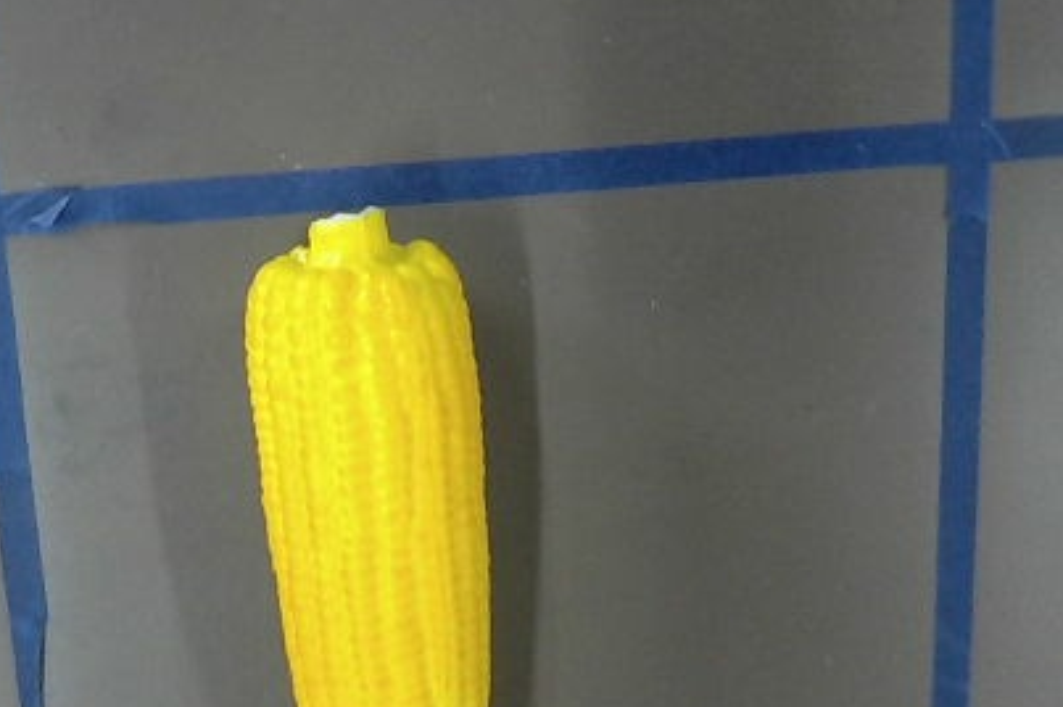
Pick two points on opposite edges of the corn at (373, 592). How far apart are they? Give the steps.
True size ≈ 4.7 cm
Edge pixels: (280, 603), (487, 579)
Apparent size = √((487 - 280)² + (603 - 579)²) = 208 px
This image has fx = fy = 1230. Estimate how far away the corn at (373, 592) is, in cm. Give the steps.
Distance from the camera = focal length · true size / apparent size = 1230 · 4.7 / 208 = 27.8 cm
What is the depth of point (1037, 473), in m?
0.309
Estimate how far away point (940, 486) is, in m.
0.309
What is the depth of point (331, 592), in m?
0.268
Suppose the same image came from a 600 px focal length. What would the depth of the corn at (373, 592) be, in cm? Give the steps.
Distance from the camera = focal length · true size / apparent size = 600 · 4.7 / 208 = 13.6 cm
